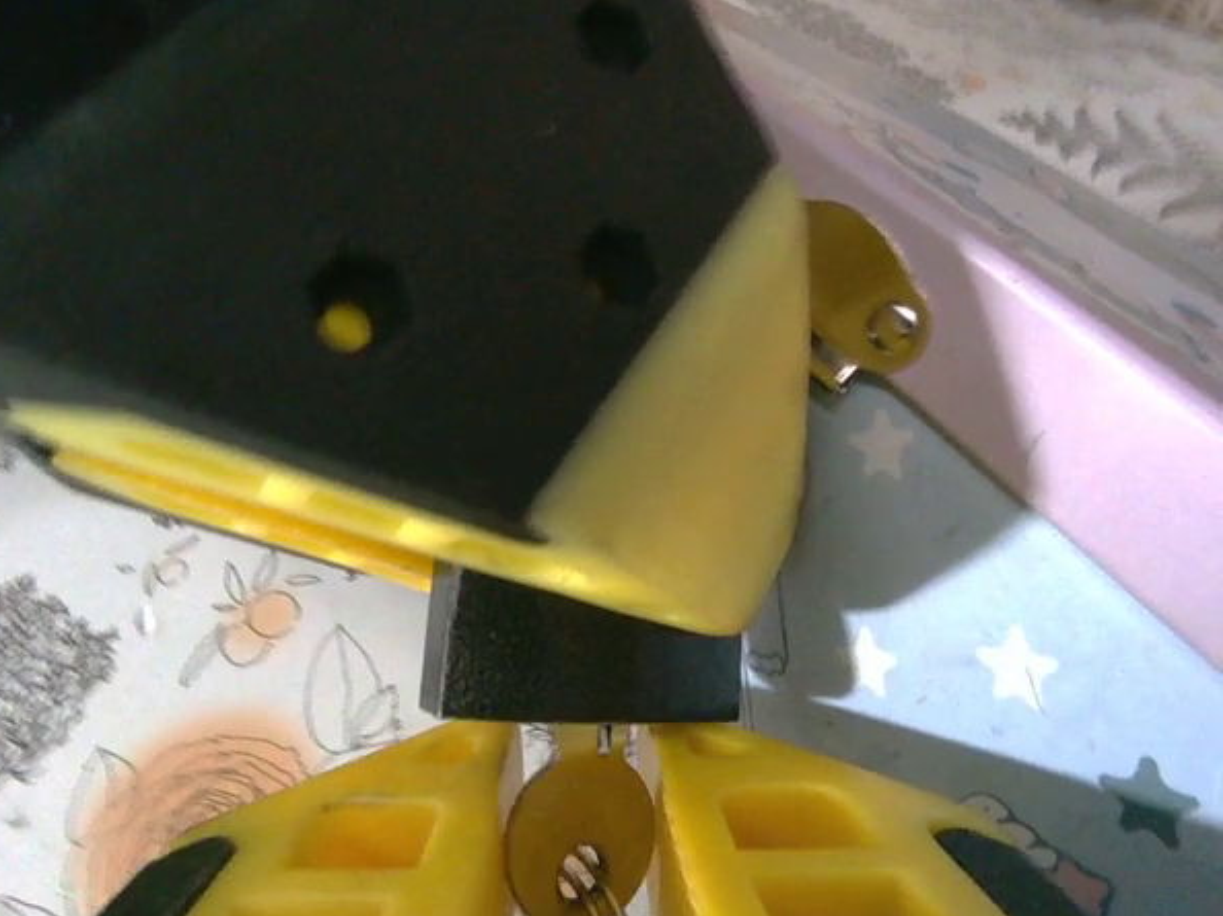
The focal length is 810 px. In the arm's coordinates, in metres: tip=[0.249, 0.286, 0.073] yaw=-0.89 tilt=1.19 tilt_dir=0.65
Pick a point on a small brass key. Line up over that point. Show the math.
Small brass key: at (571, 834)
Spot straight below the gripper: (580, 748)
Gap right in the image ~ -0.002 m
Gap up in the image ~ -0.014 m
Image right, in the arm's axes = (cos(yaw), sin(yaw)) = (cos(-0.89), sin(-0.89)) = (0.629, -0.777)
Image up, in the arm's axes = (-sin(yaw), cos(yaw)) = (0.777, 0.629)
Move = gap right * image right + gap up * image up = -0.002 * (0.629, -0.777) + (-0.014) * (0.777, 0.629) = (-0.012, -0.007) m
New position = tip + move = (0.249, 0.286) + (-0.012, -0.007) = (0.237, 0.279) m
Distance to move = sqrt((-0.012)**2 + (-0.007)**2) = 0.014 m
Lined up before the move (within 0.02 m)? 0.014 < 0.02, so yes
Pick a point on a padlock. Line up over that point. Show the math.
Padlock: at (585, 659)
Spot straight below the gripper: (580, 748)
Gap right in the image ~ -0.002 m
Gap up in the image ~ -0.004 m
Image right, in the arm's axes = (cos(yaw), sin(yaw)) = (cos(-0.89), sin(-0.89)) = (0.629, -0.777)
Image up, in the arm's axes = (-sin(yaw), cos(yaw)) = (0.777, 0.629)
Move = gap right * image right + gap up * image up = -0.002 * (0.629, -0.777) + (-0.004) * (0.777, 0.629) = (-0.004, -0.001) m
New position = tip + move = (0.249, 0.286) + (-0.004, -0.001) = (0.245, 0.285) m
Distance to move = sqrt((-0.004)**2 + (-0.001)**2) = 0.004 m
Lined up before the move (within 0.02 m)? 0.004 < 0.02, so yes
